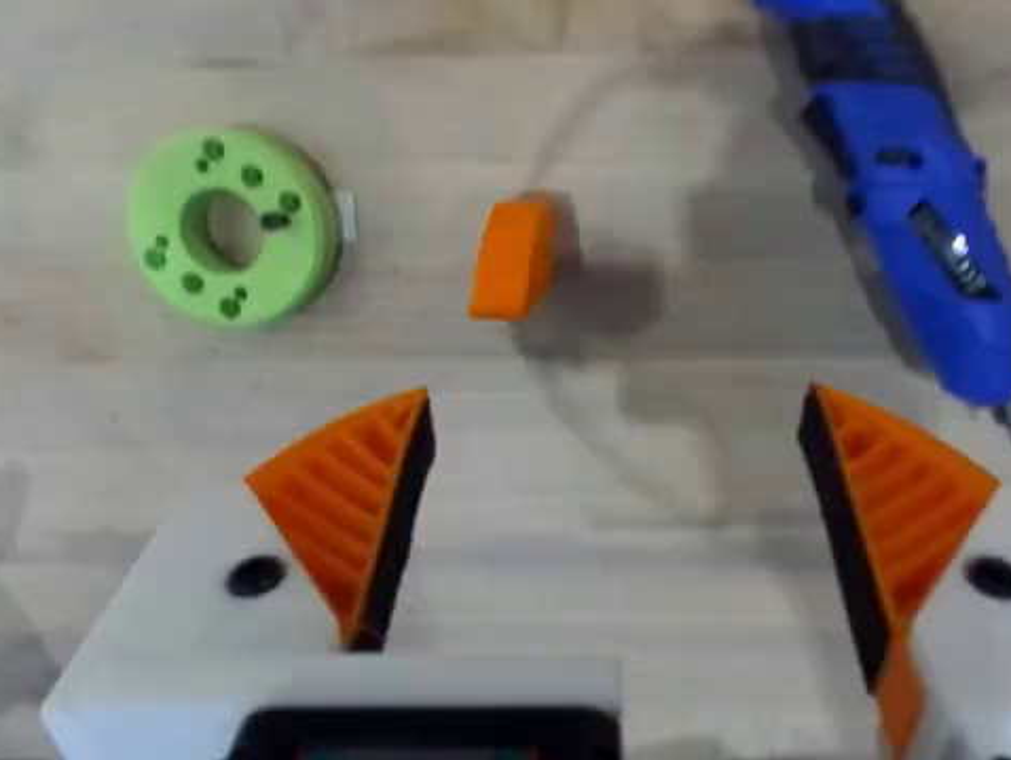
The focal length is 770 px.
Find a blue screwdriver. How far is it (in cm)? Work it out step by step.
Position in the image: (910, 202)
Opposite edges: (867, 231), (986, 171)
Size in pixels = sqrt((986 - 867)^2 + (231 - 171)^2) = 133 px
Actual size ≈ 5.3 cm
Depth = focal length * actual size / size in pixels = 770 * 5.3 / 133 = 30.7 cm
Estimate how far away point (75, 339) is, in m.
0.375
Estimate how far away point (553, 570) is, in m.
0.397
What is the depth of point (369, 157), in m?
0.347
